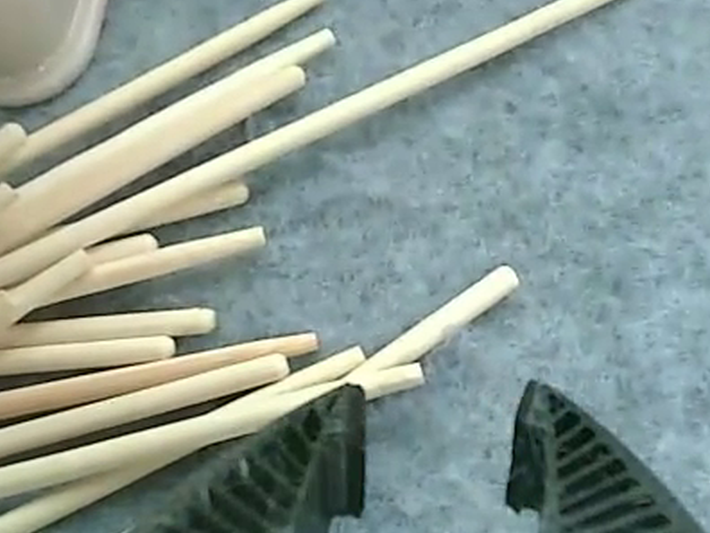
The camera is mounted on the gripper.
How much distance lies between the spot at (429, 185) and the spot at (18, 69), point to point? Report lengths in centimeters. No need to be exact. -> Around 10 centimeters, point to point.
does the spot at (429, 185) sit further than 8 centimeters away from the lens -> yes
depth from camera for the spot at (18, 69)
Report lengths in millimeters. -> Close to 194 millimeters.
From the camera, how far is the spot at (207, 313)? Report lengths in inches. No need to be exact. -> 7 inches from the camera.
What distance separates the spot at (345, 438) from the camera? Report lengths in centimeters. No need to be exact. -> Depth: 12 centimeters.
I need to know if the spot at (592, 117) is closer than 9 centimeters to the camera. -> no
